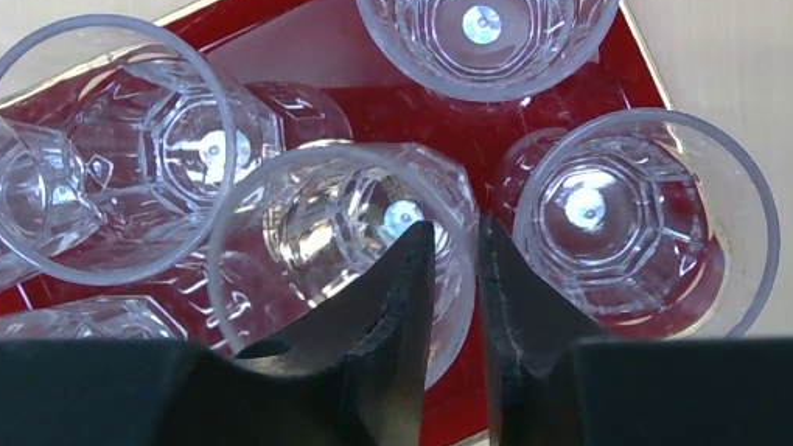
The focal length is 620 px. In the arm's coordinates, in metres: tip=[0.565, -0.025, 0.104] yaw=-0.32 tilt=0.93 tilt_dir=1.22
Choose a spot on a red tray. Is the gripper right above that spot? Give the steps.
Red tray: at (285, 25)
Where the gripper would land: (457, 221)
Gap right in the image ≈ -0.057 m
Gap up in the image ≈ 0.068 m
Image right, in the arm's axes = (cos(yaw), sin(yaw)) = (cos(-0.32), sin(-0.32)) = (0.949, -0.315)
Image up, in the arm's axes = (-sin(yaw), cos(yaw)) = (0.315, 0.949)
Move = gap right × image right + gap up × image up = -0.057 × (0.949, -0.315) + 0.068 × (0.315, 0.949) = (-0.033, 0.082) m
Target = tip + move = (0.565, -0.025) + (-0.033, 0.082) = (0.532, 0.057) m
Length of the move = √((-0.033)² + 0.082²) = 0.088 m
Lined up (within 0.02 m)? 0.088 ≥ 0.02, so no
